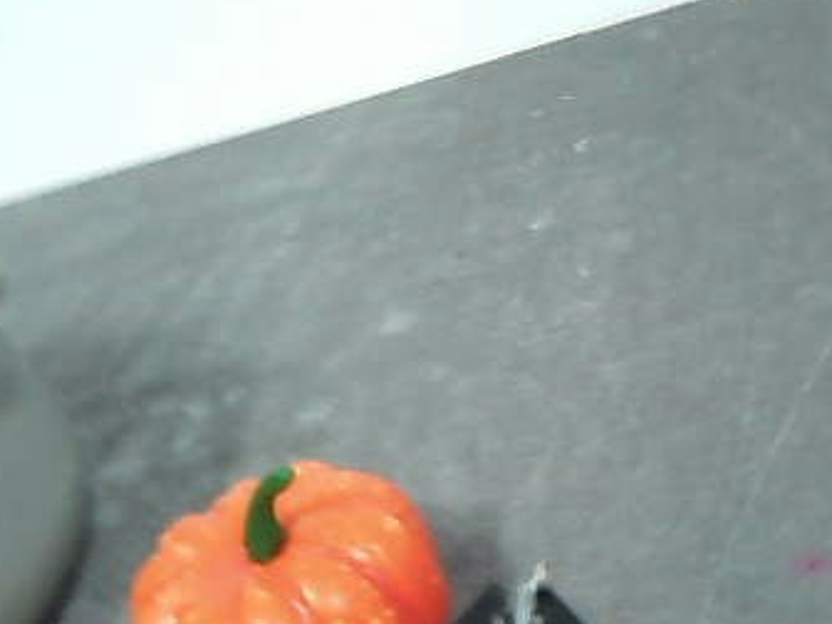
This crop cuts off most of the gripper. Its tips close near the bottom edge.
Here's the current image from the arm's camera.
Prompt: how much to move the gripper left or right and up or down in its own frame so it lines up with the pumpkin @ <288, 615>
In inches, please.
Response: 2.1 to the left / 2.8 down

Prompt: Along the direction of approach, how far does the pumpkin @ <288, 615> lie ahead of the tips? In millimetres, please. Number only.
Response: 113

